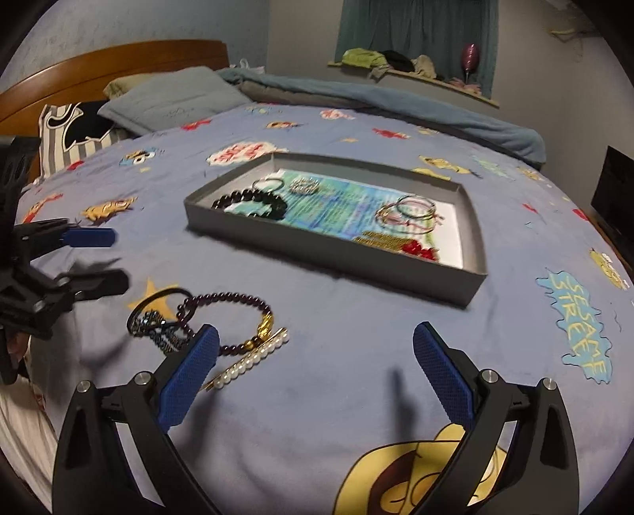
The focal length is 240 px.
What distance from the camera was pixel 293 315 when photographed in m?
0.163

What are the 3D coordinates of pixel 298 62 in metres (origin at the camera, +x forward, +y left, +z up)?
(1.805, 0.152, 1.921)

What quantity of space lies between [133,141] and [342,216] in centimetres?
76.4

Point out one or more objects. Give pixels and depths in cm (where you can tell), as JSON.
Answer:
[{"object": "grey shallow box", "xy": [317, 248], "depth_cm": 19.0}, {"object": "pearl hair clip", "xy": [250, 363], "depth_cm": 13.4}, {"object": "wooden headboard", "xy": [119, 63]}, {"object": "dark purple bead bracelet", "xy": [230, 313]}, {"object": "black bead bracelet", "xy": [254, 204]}, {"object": "beaded charm", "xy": [153, 315], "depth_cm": 15.9}]

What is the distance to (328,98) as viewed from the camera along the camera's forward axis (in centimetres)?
99.0

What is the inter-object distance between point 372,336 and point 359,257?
0.193ft

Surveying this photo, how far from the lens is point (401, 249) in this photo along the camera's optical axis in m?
0.222

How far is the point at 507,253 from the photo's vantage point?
0.734ft

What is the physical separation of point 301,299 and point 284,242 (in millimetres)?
53

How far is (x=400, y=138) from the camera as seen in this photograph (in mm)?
641

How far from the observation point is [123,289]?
0.405 ft

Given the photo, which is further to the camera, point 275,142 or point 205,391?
point 275,142

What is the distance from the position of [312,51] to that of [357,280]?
2.503m

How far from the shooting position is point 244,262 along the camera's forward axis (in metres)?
0.204

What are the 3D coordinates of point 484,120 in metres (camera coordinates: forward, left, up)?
(0.802, -0.806, 0.659)

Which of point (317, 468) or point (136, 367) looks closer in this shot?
point (317, 468)

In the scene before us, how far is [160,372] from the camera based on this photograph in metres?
0.067

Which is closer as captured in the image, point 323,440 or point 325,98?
point 323,440
